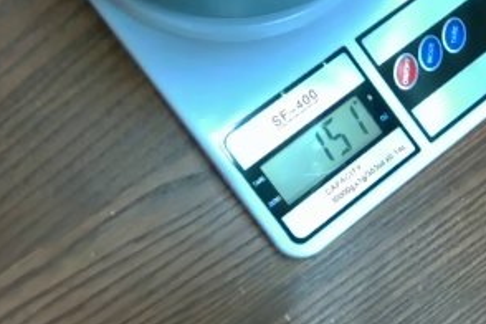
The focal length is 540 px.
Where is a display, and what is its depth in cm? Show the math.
Location: (343, 134)
Edge pixels: (272, 186), (369, 114)
Apparent size = √((369 − 272)² + (186 − 114)²) = 121 px
Physical size ≈ 5.2 cm
Depth = focal length × physical size ÷ apparent size = 540 × 5.2 ÷ 121 = 23.2 cm
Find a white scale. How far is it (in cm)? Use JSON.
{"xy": [324, 95], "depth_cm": 22.7}
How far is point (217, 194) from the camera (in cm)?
23.6
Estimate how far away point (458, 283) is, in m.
0.24
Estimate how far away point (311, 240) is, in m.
0.22
